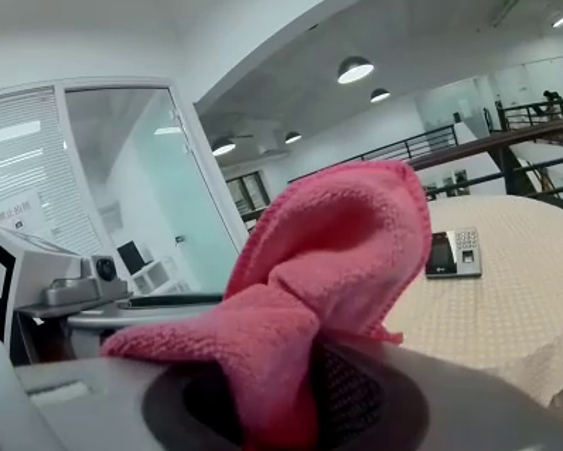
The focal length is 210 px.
Q: How far back is the point at (450, 86) relative to the point at (224, 241), as seen by the camera (cm)? Reply in plain English.
A: Estimated 288 cm.
Q: Does the keypad at (456, 255) sit beyond the 100 cm mark from the camera?
A: No
Q: Say the depth of the point at (399, 120). (in cm) Reply in plain English.
A: Somewhere near 579 cm.
Q: What is the depth value of the point at (232, 209) (cm)? Reply in plain English.
A: 205 cm.
Q: What distance separates the point at (418, 280) from the camera (cm)? Reply in plain English.
A: I'd estimate 57 cm.
Q: Is the point at (393, 79) farther from the camera than the point at (204, 72)?
A: Yes
